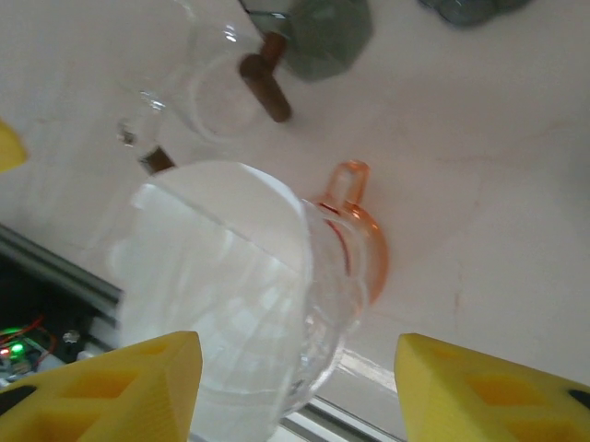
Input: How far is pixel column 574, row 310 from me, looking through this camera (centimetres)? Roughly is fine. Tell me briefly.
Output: Pixel column 574, row 310 lies at roughly 25 centimetres from the camera.
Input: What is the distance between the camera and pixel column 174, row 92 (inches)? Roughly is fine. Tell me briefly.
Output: Pixel column 174, row 92 has a depth from the camera of 15 inches.
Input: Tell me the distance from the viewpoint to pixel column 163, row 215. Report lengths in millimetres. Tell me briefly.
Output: In this image, the depth of pixel column 163, row 215 is roughly 154 millimetres.
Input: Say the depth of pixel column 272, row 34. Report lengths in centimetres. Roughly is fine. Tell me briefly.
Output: The camera sees pixel column 272, row 34 at a depth of 25 centimetres.
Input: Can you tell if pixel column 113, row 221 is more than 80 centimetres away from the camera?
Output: No
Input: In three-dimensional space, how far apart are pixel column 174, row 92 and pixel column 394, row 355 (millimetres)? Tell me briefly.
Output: Measured in 3D, the distance from pixel column 174, row 92 to pixel column 394, row 355 is 325 millimetres.
